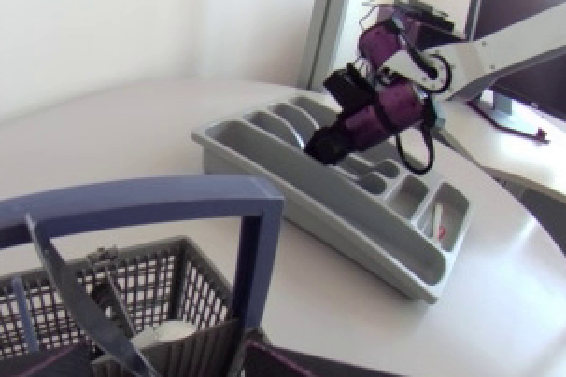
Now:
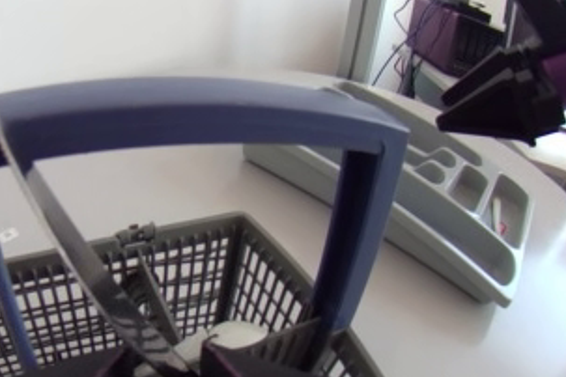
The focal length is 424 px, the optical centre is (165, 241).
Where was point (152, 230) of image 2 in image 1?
[115, 252]
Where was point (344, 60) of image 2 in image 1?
[304, 69]
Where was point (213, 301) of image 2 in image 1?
[165, 303]
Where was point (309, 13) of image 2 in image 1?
[273, 22]
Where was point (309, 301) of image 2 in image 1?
[230, 306]
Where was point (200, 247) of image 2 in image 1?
[152, 263]
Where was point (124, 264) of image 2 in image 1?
[94, 277]
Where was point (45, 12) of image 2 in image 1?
[22, 31]
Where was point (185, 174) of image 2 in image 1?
hidden
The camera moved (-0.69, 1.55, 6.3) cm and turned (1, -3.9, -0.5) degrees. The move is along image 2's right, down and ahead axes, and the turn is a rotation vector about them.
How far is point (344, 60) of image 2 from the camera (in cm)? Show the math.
In image 1: (304, 69)
Lens distortion: too large to triangulate
Depth ~ 79.6 cm
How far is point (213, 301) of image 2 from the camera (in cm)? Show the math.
In image 1: (165, 303)
Lens distortion: small
Without the rotation = (165, 303) rotated by (-1, 3.9, 0.5) degrees = (193, 311)
Shift in x = 193 - 213 = -20 px
Pixels from centre = 193 - 165 = 28 px
Depth = (focal length * move right - pixels from centre * move ahead) / shift = (424 * (-0.69) - 28 * 6.3) / (-20) = (-292.56 - 176.4) / (-20) = -468.96 / (-20) = 23.4 cm
